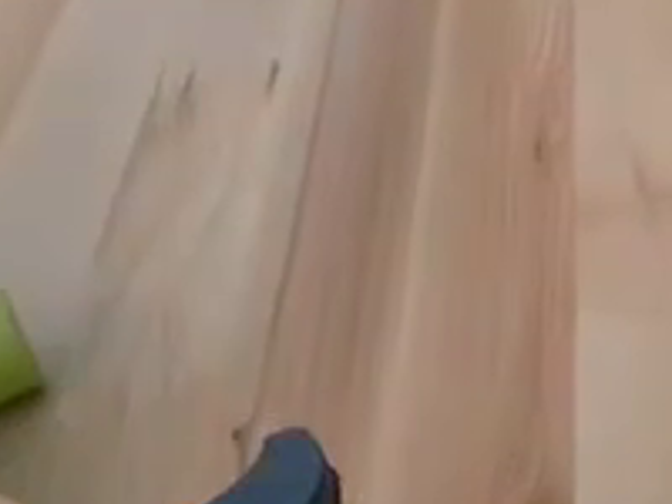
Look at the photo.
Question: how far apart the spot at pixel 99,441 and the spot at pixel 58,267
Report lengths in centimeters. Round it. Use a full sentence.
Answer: The direct distance between the spot at pixel 99,441 and the spot at pixel 58,267 works out to 6 cm.

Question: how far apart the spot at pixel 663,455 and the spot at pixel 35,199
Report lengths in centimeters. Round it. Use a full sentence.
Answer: The direct distance between the spot at pixel 663,455 and the spot at pixel 35,199 works out to 19 cm.

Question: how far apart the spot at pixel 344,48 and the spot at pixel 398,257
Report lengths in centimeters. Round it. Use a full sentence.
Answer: The direct distance between the spot at pixel 344,48 and the spot at pixel 398,257 works out to 9 cm.

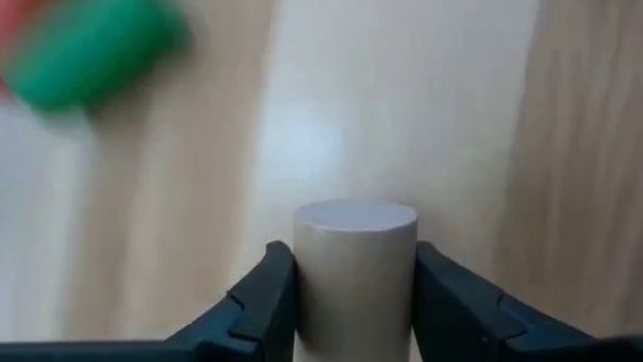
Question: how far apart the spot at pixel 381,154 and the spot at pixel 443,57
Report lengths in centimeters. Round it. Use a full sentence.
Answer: The direct distance between the spot at pixel 381,154 and the spot at pixel 443,57 works out to 4 cm.

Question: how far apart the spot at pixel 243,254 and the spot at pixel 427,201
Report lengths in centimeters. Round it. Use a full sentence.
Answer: The direct distance between the spot at pixel 243,254 and the spot at pixel 427,201 works out to 7 cm.

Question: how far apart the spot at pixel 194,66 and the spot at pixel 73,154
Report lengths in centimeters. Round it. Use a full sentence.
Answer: The direct distance between the spot at pixel 194,66 and the spot at pixel 73,154 works out to 7 cm.

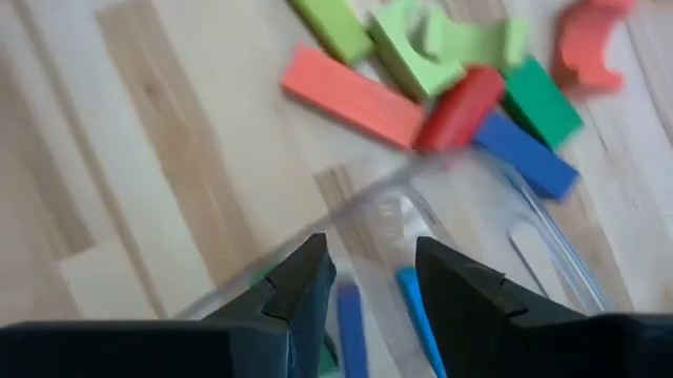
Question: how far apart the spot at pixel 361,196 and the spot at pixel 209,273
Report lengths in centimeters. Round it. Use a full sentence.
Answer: The direct distance between the spot at pixel 361,196 and the spot at pixel 209,273 works out to 11 cm.

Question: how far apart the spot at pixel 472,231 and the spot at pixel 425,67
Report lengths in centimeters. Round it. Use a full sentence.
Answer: The direct distance between the spot at pixel 472,231 and the spot at pixel 425,67 works out to 11 cm.

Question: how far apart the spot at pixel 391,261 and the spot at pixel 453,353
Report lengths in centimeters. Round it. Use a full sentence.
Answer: The direct distance between the spot at pixel 391,261 and the spot at pixel 453,353 works out to 16 cm.

